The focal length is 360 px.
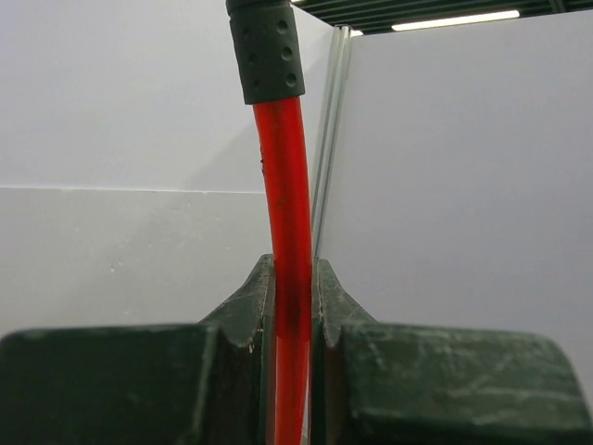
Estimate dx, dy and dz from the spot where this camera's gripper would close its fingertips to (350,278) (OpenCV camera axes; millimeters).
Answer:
(124, 106, 672)

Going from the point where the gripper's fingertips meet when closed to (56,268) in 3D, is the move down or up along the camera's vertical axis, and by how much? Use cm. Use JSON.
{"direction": "down", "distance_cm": 4.3}

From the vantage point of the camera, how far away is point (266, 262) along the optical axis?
5.30 inches

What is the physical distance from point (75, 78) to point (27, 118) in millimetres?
76

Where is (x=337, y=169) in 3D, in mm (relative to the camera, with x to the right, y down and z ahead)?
(94, -125, 831)

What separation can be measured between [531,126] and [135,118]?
618mm

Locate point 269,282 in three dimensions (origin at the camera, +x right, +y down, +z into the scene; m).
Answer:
(-0.009, 0.018, 0.113)

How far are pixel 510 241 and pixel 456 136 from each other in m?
0.207

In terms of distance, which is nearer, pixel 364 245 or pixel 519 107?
pixel 519 107

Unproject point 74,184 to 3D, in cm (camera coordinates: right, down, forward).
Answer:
(-29.8, -5.4, 48.3)

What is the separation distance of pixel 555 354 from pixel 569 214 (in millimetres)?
657

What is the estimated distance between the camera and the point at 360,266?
0.804 metres

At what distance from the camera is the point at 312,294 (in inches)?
4.21

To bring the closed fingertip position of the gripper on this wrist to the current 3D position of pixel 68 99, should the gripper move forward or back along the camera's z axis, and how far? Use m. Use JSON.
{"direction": "forward", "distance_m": 0.306}

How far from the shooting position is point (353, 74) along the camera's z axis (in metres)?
0.795

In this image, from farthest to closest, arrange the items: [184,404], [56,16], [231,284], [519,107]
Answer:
[231,284], [519,107], [56,16], [184,404]

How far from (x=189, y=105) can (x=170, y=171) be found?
0.110 metres

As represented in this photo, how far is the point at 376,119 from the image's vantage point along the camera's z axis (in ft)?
2.505

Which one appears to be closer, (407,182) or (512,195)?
(512,195)

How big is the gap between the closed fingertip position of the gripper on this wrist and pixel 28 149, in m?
0.447

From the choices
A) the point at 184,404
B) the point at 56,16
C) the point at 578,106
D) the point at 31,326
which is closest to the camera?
the point at 184,404

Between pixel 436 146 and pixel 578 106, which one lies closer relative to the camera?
pixel 578 106

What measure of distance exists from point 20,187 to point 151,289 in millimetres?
243

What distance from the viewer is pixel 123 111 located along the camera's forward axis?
50.9 centimetres

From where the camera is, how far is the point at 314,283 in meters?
0.115

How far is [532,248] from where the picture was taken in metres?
0.590

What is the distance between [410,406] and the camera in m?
0.031
